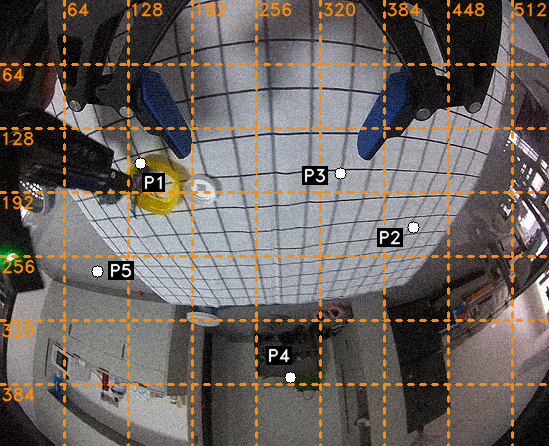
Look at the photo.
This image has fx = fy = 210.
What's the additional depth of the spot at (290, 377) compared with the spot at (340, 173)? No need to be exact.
172 cm
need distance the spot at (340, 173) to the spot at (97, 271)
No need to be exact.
192 cm
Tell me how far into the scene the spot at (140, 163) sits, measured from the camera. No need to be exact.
19 cm
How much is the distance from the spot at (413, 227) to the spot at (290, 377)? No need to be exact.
251 cm
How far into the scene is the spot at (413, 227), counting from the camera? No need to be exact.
32 cm
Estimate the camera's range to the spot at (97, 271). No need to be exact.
125 cm
